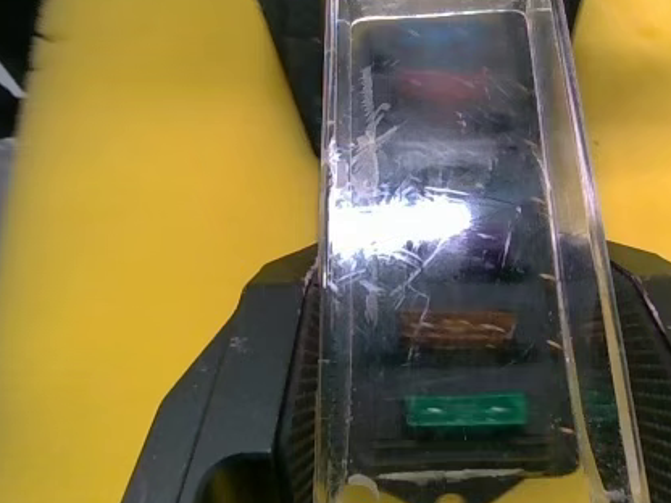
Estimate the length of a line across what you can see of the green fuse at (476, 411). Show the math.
True size ≈ 1.6 cm
Endpoints: (407, 411), (526, 411)
Apparent size = 526 - 407 = 119 px
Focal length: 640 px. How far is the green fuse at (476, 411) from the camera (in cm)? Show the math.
Depth = focal length · true size / apparent size = 640 · 1.6 / 119 = 8.6 cm
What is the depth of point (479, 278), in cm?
9.1
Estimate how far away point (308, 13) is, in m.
0.134
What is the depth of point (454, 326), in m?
0.088
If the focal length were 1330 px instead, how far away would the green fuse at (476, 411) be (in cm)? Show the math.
Depth = focal length · true size / apparent size = 1330 · 1.6 / 119 = 17.9 cm
